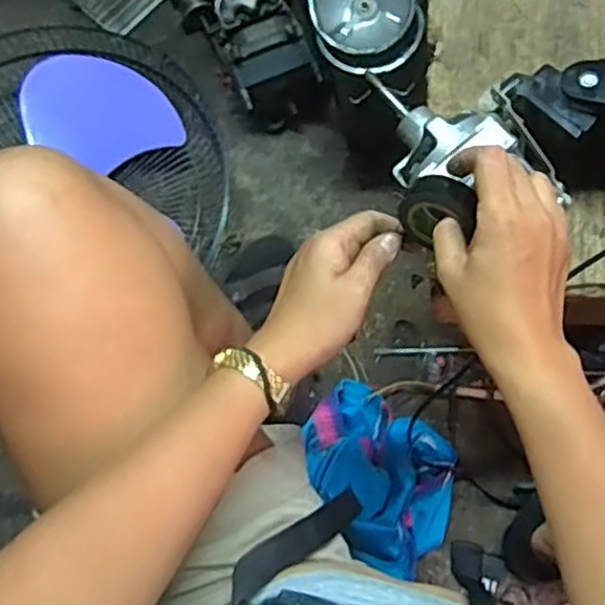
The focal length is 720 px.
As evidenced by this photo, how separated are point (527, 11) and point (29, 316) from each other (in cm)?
45.1

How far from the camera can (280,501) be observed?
0.522 m

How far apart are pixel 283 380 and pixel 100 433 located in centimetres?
11.4

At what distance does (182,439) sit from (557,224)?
0.250 meters

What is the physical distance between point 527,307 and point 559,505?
4.34 inches

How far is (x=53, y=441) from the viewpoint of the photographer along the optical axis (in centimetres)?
46.6

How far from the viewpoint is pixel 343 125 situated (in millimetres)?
951

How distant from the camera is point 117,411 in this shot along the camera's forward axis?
465mm

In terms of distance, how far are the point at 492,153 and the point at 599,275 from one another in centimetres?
17.8

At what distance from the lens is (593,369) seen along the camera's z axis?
782 millimetres

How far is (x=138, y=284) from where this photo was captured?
46.9 centimetres

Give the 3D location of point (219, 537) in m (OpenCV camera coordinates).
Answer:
(-0.048, 0.149, 0.485)

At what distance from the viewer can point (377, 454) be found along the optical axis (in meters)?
0.805

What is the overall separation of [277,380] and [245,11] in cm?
55.7

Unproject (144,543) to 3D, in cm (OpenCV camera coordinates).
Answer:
(-7.8, 12.5, 40.2)

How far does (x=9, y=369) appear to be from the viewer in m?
0.451

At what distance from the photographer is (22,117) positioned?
0.946m

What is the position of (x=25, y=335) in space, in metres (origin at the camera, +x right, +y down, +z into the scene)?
(-0.153, 0.017, 0.443)
